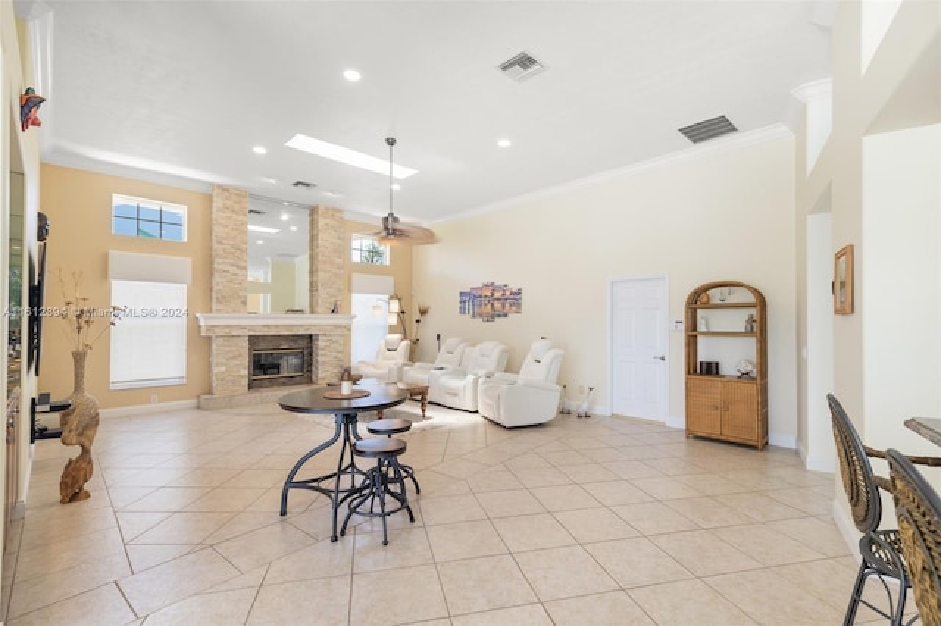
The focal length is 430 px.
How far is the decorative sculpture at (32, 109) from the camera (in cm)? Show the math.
Opposite edges: (27, 87), (27, 130)
Actual span ≈ 26.0 cm
Span in pixels = 130 − 87 = 43 px
Distance from the camera = focal length × actual span ÷ span in pixels = 430 × 26.0 ÷ 43 = 260.0 cm
